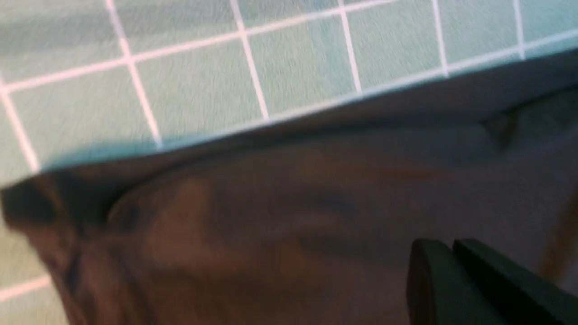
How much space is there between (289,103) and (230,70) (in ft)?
0.118

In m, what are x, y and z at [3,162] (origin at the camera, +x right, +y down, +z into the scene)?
(-0.131, -0.002, 0.186)

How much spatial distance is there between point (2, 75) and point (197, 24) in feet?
0.294

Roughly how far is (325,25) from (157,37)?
88 millimetres

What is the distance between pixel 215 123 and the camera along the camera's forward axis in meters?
0.212

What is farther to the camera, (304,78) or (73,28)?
(304,78)

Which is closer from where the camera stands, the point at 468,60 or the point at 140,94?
the point at 140,94

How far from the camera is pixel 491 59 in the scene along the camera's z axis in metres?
0.259

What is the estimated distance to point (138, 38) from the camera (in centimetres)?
19.5

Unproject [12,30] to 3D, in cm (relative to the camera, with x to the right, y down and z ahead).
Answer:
(-12.2, -6.0, 18.0)

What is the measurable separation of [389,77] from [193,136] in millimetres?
118

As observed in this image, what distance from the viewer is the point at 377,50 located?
23.5cm

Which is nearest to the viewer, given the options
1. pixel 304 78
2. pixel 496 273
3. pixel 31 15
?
pixel 496 273

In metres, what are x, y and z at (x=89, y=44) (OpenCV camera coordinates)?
(-0.093, -0.057, 0.189)

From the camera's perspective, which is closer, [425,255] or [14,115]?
[425,255]

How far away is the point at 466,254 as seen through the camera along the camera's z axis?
0.105 metres

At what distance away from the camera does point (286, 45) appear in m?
0.218

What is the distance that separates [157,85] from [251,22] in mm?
58

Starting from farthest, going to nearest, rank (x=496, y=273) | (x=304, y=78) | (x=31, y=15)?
(x=304, y=78)
(x=31, y=15)
(x=496, y=273)

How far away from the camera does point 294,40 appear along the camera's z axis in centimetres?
21.9

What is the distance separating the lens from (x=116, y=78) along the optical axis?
0.195 m

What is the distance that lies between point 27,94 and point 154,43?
0.200 ft

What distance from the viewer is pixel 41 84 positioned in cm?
18.7
